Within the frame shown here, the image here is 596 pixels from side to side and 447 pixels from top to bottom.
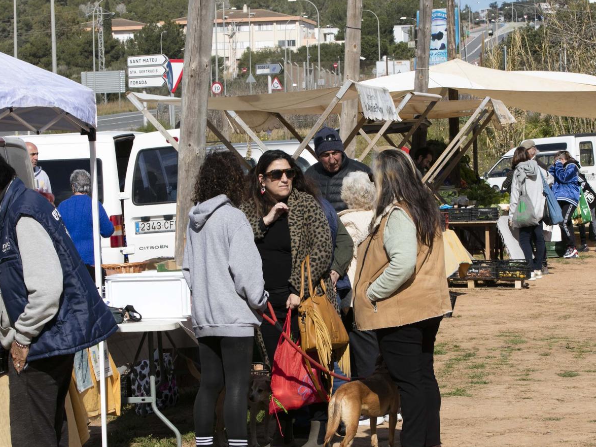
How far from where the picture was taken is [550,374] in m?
9.45

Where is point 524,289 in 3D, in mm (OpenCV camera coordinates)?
(3132, 919, 14931)

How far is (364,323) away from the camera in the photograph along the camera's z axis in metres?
6.28

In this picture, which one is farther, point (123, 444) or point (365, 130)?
point (365, 130)

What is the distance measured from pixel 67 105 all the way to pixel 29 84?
1.13ft

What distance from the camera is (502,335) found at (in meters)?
11.6

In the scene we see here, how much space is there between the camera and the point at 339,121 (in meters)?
15.9

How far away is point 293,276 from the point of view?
669 cm

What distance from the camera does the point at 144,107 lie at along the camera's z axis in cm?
1276

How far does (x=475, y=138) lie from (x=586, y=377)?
7.61 m

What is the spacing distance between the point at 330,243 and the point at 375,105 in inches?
191

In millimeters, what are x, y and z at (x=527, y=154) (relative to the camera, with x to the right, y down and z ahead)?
(3201, -962, 15074)

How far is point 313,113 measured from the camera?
529 inches

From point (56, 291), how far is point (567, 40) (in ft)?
106

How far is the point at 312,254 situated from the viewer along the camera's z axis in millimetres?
6678

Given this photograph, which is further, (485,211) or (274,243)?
(485,211)

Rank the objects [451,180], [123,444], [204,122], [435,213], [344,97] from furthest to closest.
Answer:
1. [451,180]
2. [344,97]
3. [204,122]
4. [123,444]
5. [435,213]

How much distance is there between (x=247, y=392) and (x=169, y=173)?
311 inches

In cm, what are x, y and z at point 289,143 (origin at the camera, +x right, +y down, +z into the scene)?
(-12, -122, 1673)

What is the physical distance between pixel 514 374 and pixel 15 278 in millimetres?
5705

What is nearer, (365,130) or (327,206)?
(327,206)

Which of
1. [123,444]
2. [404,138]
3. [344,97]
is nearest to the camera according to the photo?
[123,444]

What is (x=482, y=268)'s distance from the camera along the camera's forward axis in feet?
50.4
